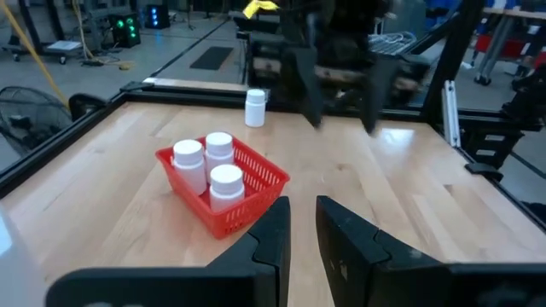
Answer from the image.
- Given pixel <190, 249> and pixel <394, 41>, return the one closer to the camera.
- pixel <190, 249>
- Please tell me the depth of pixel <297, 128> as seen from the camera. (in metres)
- 0.594 metres
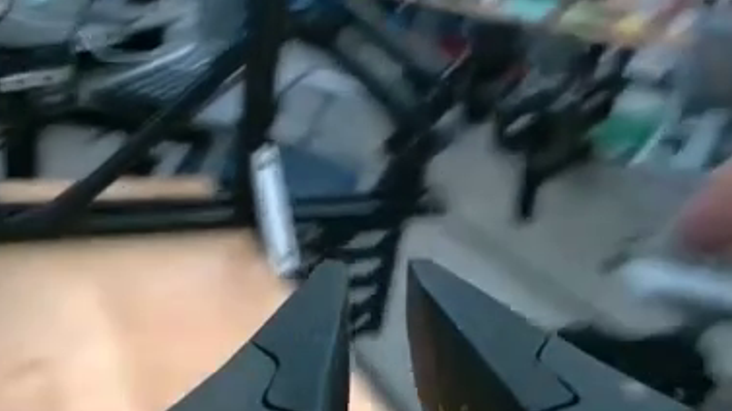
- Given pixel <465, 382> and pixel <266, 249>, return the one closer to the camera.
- pixel <465, 382>
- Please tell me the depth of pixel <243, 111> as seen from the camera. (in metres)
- 0.716 metres
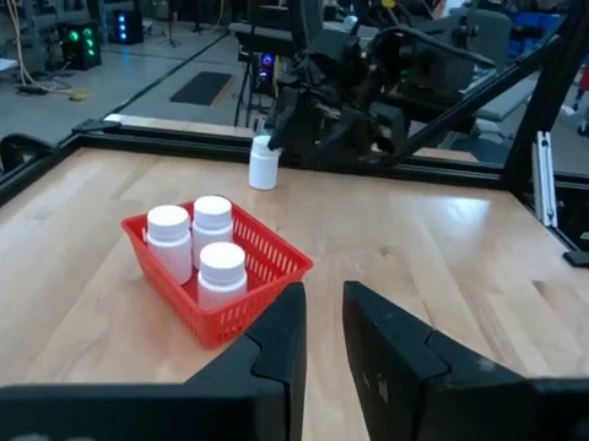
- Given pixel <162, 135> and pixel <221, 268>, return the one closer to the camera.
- pixel <221, 268>
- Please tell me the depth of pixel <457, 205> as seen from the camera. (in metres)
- 0.610 metres
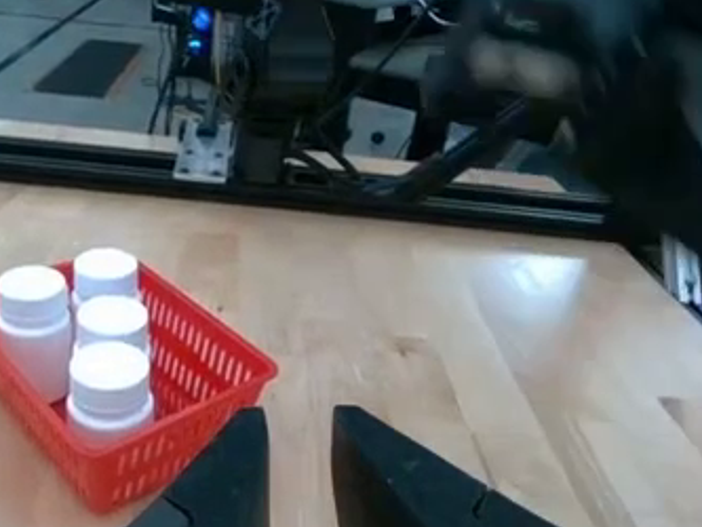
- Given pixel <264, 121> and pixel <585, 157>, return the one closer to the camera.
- pixel <585, 157>
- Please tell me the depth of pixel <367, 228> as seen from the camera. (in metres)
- 0.656 metres
